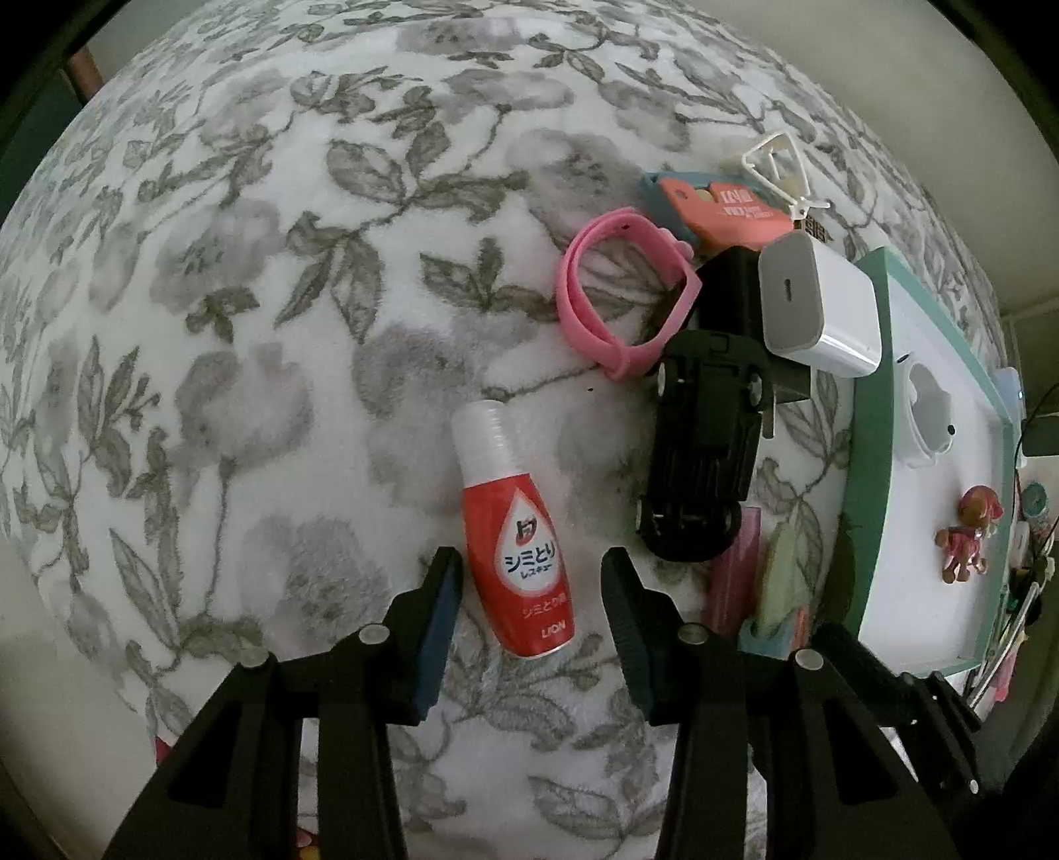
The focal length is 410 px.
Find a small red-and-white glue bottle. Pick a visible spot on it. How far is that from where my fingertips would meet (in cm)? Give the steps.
Where the fingertips would meet: pixel (527, 560), depth ≈ 13.1 cm
Small red-and-white glue bottle: pixel (513, 548), depth ≈ 11.0 cm
Forward = object depth - fingertip depth = 11.0 - 13.1 = -2.1 cm
Right of the fingertips ≈ -0.4 cm
Down from the fingertips ≈ -0.9 cm
Total distance = √(forward² + right² + down²) = √((-2.1)² + (-0.4)² + (-0.9)²) = 2.3 cm
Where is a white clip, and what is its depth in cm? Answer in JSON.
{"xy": [792, 186], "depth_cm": 12.5}
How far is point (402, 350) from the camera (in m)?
0.127
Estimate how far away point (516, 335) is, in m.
0.134
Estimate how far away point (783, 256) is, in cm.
10.3
